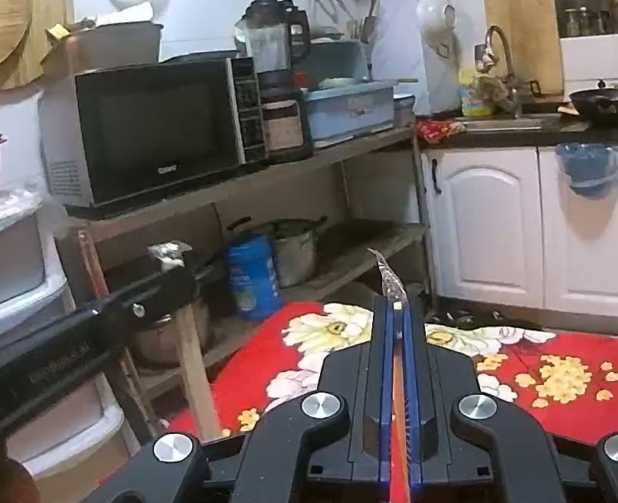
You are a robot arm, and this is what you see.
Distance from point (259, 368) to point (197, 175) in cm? 52.6
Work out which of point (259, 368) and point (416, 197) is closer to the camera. point (259, 368)
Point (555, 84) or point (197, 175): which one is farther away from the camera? point (555, 84)
